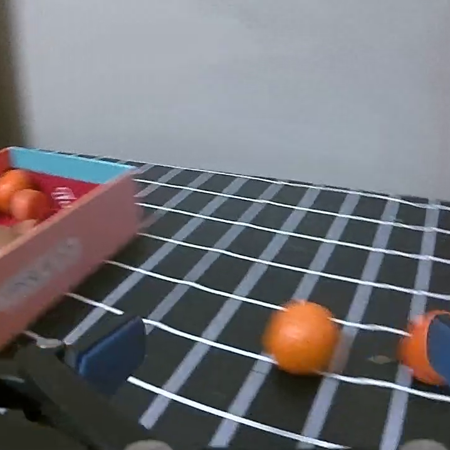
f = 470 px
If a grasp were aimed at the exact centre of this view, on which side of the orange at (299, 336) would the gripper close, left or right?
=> left
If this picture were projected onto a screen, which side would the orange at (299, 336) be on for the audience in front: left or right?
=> right
